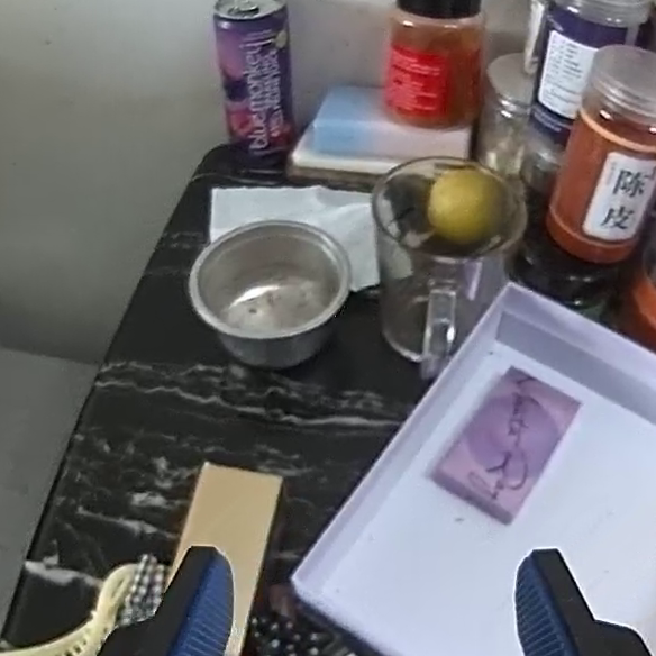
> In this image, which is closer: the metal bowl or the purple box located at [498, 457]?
the purple box
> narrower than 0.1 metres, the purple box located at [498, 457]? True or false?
true
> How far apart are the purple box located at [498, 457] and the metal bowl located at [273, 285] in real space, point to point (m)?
approximately 0.195 metres
